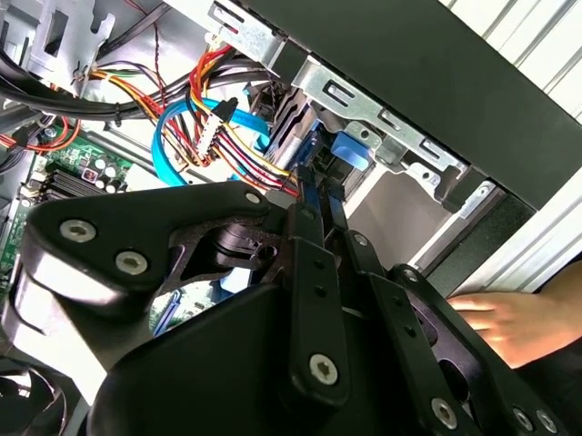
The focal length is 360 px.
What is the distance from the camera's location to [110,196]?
8.2 centimetres

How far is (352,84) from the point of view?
13.3 centimetres

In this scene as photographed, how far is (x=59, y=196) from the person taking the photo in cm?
30.6

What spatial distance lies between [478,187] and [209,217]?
0.124 metres

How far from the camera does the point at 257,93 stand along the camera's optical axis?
27.2 cm

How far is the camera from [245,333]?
0.073m

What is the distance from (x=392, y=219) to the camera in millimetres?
248

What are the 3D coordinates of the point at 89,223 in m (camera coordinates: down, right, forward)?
(0.002, -0.040, 0.072)

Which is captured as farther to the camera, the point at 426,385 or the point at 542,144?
the point at 542,144

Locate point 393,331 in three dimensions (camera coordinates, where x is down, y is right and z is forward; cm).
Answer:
(2.6, 2.4, 8.1)

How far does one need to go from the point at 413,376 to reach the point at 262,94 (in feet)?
0.775

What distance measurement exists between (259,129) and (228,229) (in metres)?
0.112

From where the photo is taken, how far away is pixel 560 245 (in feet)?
1.280

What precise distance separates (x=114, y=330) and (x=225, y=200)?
46 mm

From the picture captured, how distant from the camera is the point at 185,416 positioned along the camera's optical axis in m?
0.054

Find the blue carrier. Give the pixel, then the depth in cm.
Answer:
(351,153), 15.4 cm

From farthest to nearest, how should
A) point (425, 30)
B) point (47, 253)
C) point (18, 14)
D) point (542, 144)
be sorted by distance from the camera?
point (18, 14) → point (542, 144) → point (425, 30) → point (47, 253)

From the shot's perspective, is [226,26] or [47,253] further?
[226,26]
